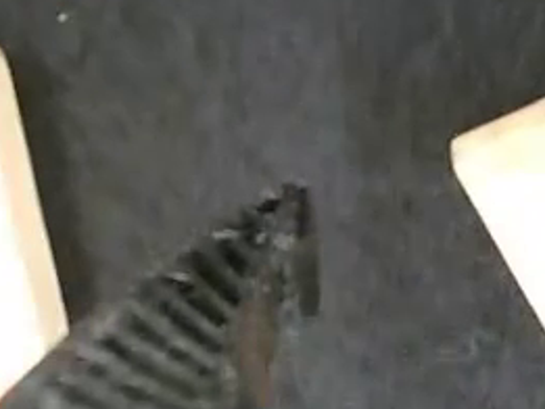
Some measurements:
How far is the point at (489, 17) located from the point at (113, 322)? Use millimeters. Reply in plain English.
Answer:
About 58 millimeters apart.
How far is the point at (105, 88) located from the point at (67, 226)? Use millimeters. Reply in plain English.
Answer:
About 23 millimeters apart.
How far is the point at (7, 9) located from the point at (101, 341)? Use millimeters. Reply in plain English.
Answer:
About 48 millimeters apart.
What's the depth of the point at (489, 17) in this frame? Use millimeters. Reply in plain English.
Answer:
116 millimeters or so.
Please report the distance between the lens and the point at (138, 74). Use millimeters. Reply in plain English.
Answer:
Around 127 millimeters.
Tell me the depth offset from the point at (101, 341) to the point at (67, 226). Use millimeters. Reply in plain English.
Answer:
Roughly 37 millimeters farther from the camera.
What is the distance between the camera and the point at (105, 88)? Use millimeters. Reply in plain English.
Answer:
Somewhere near 129 millimeters.
